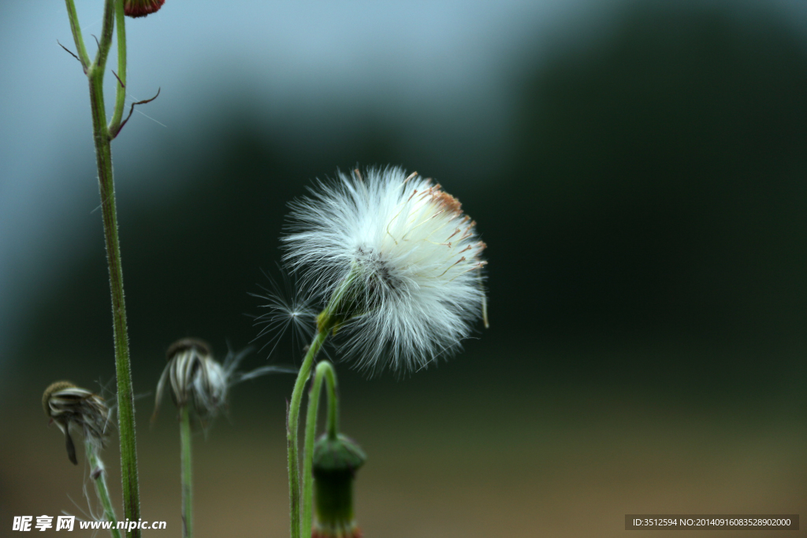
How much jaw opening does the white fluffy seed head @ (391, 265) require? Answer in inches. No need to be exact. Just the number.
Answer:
1
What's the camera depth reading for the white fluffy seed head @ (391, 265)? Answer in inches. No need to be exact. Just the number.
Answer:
4
